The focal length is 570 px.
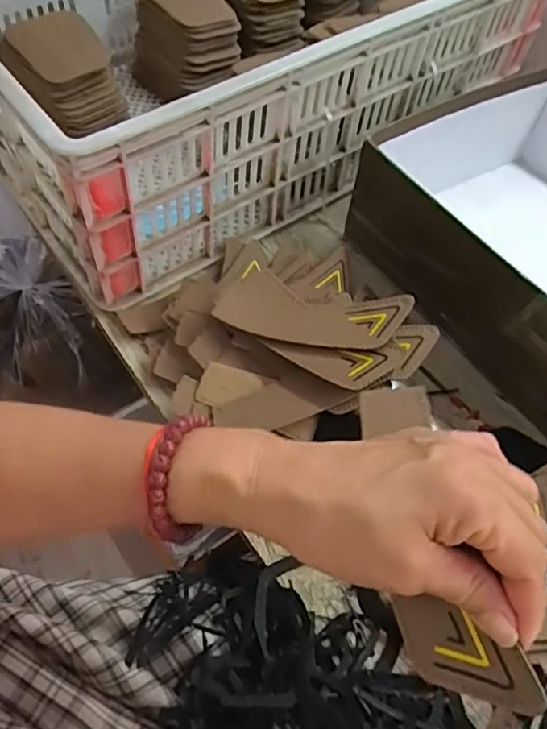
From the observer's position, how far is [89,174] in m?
0.402

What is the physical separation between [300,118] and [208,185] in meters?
0.110

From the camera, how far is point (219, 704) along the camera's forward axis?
342mm

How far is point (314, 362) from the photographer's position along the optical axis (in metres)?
0.434

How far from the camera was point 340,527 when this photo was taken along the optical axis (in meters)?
0.216

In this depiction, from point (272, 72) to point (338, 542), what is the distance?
380 mm

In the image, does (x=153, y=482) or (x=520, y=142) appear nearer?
(x=153, y=482)

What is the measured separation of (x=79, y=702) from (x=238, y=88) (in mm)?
448

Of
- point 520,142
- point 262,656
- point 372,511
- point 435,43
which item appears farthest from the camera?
point 520,142

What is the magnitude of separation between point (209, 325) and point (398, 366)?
0.523ft

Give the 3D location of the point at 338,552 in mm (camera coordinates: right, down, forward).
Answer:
(23, 70, 218)

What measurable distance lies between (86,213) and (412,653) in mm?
358

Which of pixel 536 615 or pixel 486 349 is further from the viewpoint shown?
pixel 486 349

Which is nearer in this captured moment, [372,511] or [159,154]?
[372,511]

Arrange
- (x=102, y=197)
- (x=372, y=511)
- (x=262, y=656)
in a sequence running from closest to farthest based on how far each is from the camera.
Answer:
(x=372, y=511) → (x=262, y=656) → (x=102, y=197)

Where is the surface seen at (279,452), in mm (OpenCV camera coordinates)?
(1, 37, 242)

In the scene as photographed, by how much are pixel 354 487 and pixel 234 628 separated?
224 mm

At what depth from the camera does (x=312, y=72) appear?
48.5cm

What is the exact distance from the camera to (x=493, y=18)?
62.2 cm

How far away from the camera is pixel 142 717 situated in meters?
0.370

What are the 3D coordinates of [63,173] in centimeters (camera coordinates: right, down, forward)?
(-16.2, -14.6, 41.4)

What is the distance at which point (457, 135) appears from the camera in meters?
0.625

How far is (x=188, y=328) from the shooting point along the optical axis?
489mm
